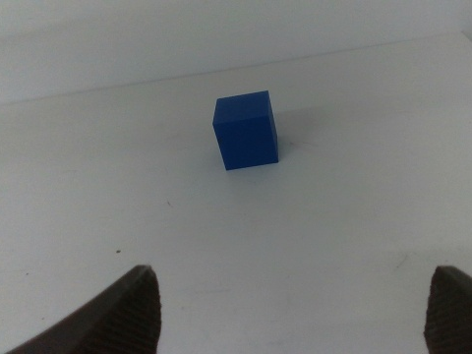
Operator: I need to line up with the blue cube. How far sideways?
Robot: Left 3.1cm
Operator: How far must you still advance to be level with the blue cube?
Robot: 28.7cm
